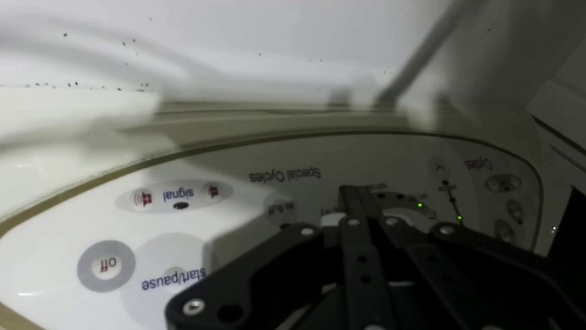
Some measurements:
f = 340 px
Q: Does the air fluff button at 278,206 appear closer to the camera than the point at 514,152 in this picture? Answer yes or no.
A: Yes.
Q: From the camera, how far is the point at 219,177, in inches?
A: That's 6.2 inches.
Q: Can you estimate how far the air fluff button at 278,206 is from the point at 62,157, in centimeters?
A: About 9.4 centimeters, straight-line.
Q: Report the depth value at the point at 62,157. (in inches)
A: That's 5.3 inches.
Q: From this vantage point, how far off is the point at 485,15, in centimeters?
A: About 22.5 centimeters from the camera.
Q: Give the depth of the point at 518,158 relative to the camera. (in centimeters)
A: About 28.4 centimeters.
